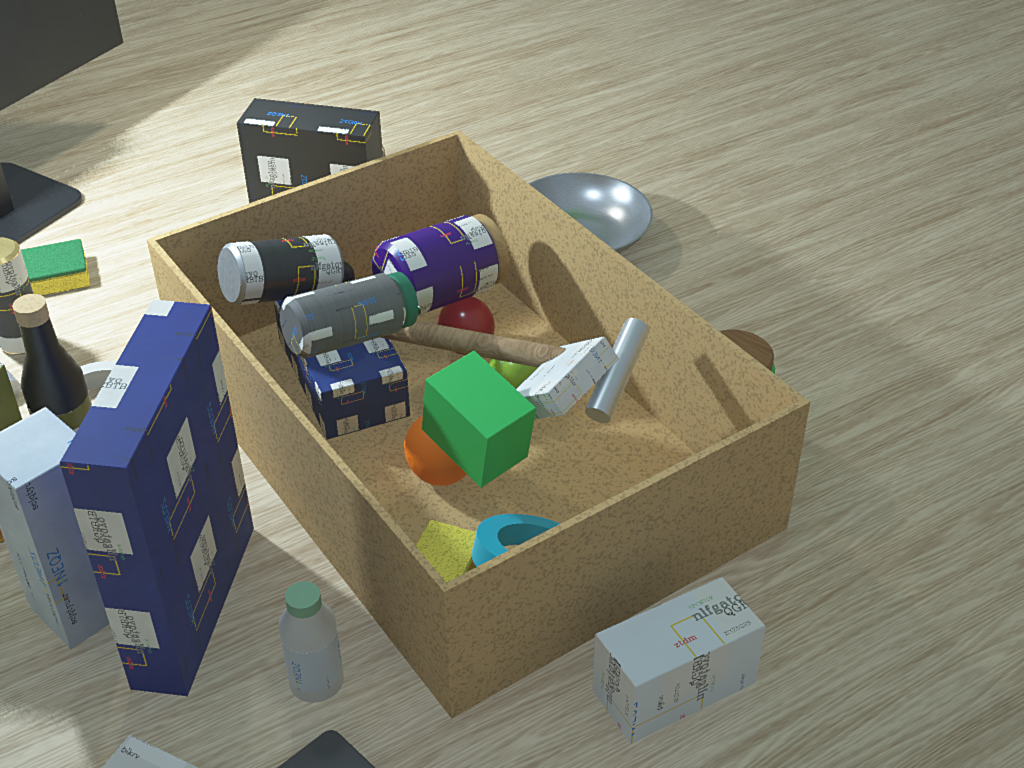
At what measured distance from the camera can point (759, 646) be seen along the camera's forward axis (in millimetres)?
1182

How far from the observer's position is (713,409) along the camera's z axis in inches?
54.30

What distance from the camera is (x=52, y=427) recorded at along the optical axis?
1.17 metres

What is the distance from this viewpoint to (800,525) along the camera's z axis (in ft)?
4.48

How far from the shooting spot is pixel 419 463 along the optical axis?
4.479ft

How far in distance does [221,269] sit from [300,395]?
168mm

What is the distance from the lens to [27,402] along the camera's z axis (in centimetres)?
132.5

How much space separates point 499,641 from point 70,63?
3.584ft

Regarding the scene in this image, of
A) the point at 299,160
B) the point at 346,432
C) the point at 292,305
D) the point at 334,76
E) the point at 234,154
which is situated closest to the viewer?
the point at 292,305

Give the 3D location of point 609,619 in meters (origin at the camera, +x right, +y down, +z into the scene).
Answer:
(0.090, 0.218, 1.256)

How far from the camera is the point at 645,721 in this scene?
45.66 inches

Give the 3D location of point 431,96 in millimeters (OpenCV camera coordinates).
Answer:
(-121, -432, 2035)

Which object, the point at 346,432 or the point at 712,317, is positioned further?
the point at 712,317

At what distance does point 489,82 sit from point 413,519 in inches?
36.21

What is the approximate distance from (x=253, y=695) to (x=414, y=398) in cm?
41.6

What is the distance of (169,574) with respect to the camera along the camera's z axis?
1137 millimetres

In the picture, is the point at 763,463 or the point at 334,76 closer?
the point at 763,463

